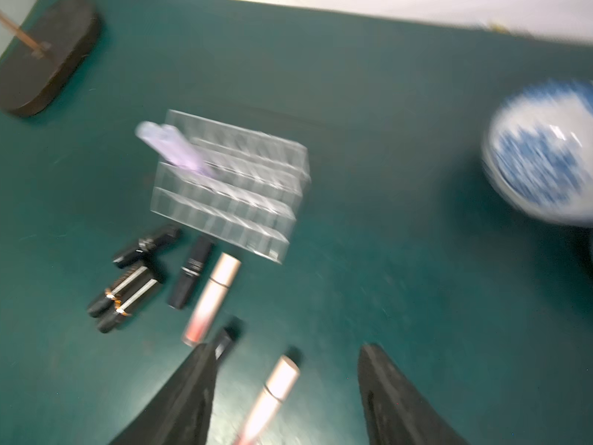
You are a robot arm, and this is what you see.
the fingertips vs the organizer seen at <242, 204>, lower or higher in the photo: lower
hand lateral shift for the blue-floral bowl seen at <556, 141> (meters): 0.25 right
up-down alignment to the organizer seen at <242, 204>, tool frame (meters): 0.03 down
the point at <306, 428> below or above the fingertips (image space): below
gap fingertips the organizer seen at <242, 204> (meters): 0.22
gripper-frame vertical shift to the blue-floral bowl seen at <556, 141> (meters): 0.04 up
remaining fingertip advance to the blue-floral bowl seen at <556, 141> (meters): 0.18
